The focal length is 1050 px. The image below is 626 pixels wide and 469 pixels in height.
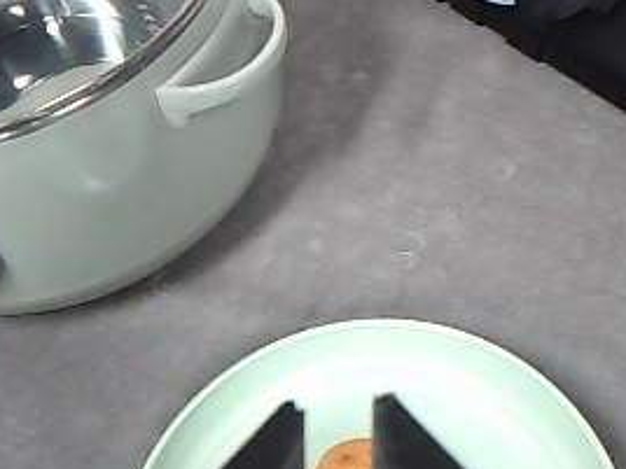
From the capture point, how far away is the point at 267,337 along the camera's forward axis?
50.5 cm

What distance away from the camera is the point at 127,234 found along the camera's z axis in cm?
48.4

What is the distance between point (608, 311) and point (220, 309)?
184 millimetres

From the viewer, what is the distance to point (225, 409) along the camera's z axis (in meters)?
0.464

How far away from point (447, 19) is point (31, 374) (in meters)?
0.307

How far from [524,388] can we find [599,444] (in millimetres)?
39

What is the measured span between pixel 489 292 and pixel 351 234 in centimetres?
7.8

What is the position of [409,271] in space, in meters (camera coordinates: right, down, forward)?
(0.047, 0.018, 0.514)

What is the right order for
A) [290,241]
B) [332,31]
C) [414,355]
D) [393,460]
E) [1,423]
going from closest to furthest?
[393,460]
[414,355]
[1,423]
[290,241]
[332,31]

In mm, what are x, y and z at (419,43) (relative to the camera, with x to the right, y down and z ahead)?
(62, -112, 608)

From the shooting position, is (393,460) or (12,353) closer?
(393,460)

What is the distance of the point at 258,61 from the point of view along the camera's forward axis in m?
0.443

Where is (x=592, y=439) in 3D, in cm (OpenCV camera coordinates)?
(11.1, 8.1, 42.2)

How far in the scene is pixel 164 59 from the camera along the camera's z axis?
17.56 inches

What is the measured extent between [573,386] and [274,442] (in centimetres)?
37.4

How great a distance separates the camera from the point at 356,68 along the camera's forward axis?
60.4cm

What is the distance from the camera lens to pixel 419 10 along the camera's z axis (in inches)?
24.60

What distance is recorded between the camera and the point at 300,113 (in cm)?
58.9

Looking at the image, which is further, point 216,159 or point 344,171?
point 344,171

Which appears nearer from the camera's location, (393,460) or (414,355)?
(393,460)

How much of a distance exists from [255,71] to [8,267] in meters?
0.143

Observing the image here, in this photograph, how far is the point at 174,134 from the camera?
0.462 metres

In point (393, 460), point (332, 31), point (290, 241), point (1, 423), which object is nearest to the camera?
point (393, 460)
